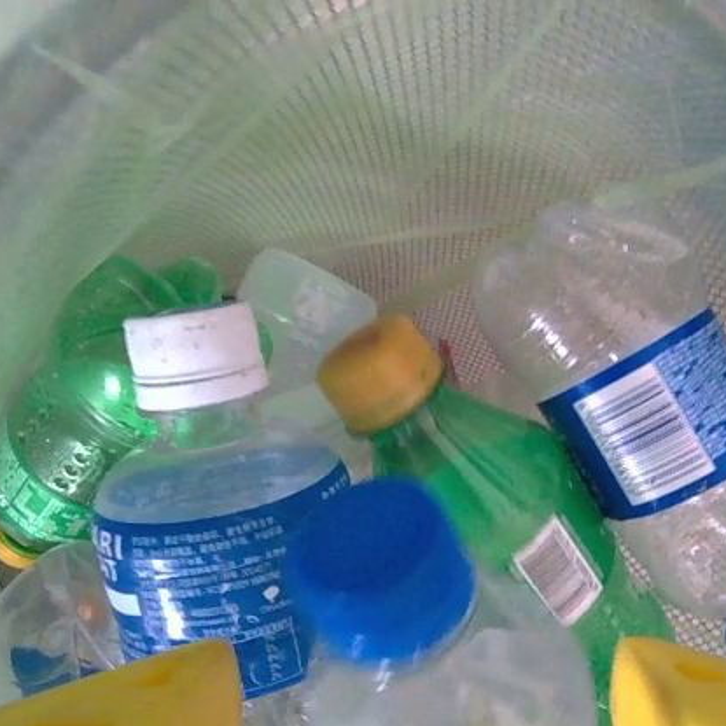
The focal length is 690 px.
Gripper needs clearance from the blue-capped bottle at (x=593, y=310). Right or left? left
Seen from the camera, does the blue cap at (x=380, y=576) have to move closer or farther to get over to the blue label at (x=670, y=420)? farther
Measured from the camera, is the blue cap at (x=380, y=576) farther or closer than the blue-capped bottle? closer
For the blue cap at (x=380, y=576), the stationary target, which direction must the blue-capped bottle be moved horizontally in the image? left
